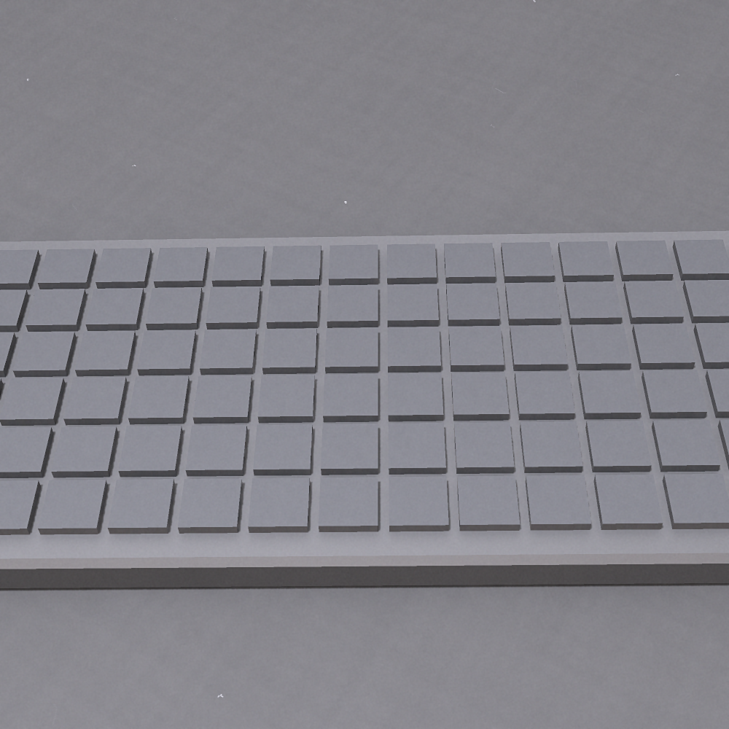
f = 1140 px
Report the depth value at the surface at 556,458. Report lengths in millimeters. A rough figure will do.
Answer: 319 millimetres
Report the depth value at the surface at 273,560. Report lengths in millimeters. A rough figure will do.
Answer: 304 millimetres
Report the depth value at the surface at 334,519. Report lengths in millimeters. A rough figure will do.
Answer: 307 millimetres
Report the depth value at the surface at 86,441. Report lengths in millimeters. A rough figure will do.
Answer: 327 millimetres
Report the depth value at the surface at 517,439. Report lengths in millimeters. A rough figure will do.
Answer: 327 millimetres
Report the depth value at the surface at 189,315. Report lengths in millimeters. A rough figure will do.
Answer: 360 millimetres
